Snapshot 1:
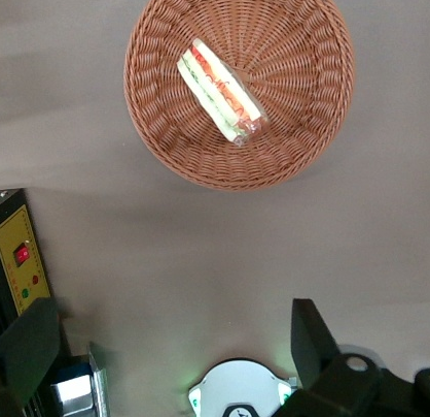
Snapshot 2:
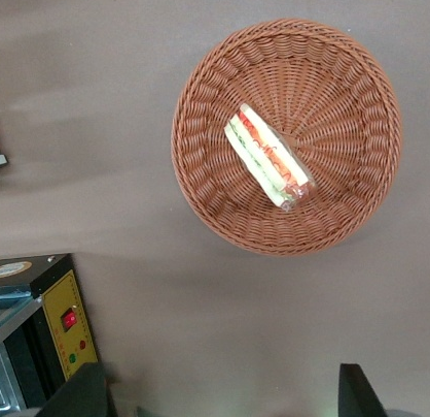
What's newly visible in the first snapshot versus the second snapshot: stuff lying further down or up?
Down
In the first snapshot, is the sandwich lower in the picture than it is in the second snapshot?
No
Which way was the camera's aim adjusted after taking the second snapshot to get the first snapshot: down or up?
Down
